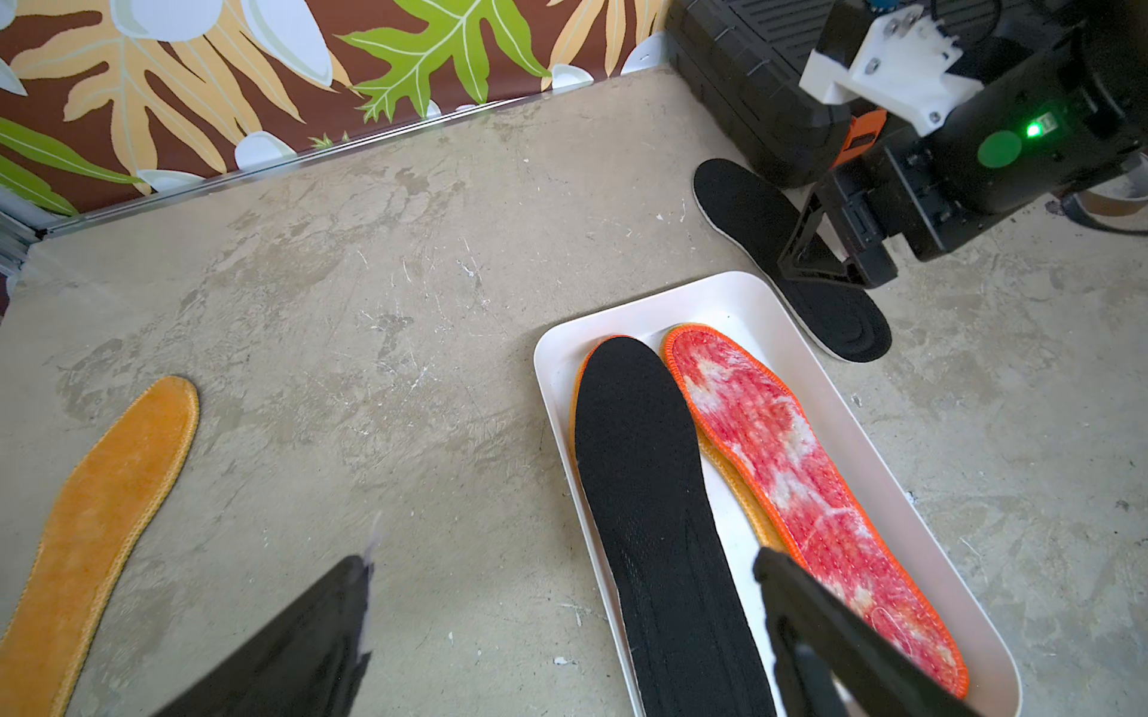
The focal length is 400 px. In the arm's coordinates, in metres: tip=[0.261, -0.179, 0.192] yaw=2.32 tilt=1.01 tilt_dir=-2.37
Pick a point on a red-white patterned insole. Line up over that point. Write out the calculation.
Red-white patterned insole: at (747, 409)
Where the gripper would land: (582, 598)
Error right in the picture ≈ 0.119 m
Error up in the picture ≈ 0.108 m
Picture right, in the arm's axes = (cos(yaw), sin(yaw)) = (cos(2.32), sin(2.32)) = (-0.681, 0.732)
Picture up, in the arm's axes = (-sin(yaw), cos(yaw)) = (-0.732, -0.681)
Move = error right × picture right + error up × picture up = 0.119 × (-0.681, 0.732) + 0.108 × (-0.732, -0.681) = (-0.160, 0.014) m
Target = tip + move = (0.261, -0.179) + (-0.160, 0.014) = (0.101, -0.165) m
Distance to move = √((-0.160)² + 0.014²) = 0.161 m
Lined up before the move (within 0.02 m)? 0.161 ≥ 0.02, so no
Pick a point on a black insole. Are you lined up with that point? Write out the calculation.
Black insole: at (699, 670)
Where the gripper would land: (582, 598)
Error right in the picture ≈ 0.063 m
Error up in the picture ≈ -0.032 m
Picture right, in the arm's axes = (cos(yaw), sin(yaw)) = (cos(2.32), sin(2.32)) = (-0.681, 0.732)
Picture up, in the arm's axes = (-sin(yaw), cos(yaw)) = (-0.732, -0.681)
Move = error right × picture right + error up × picture up = 0.063 × (-0.681, 0.732) + (-0.032) × (-0.732, -0.681) = (-0.019, 0.068) m
Target = tip + move = (0.261, -0.179) + (-0.019, 0.068) = (0.242, -0.111) m
Distance to move = √((-0.019)² + 0.068²) = 0.071 m
Lined up (within 0.02 m)? 0.071 ≥ 0.02, so no
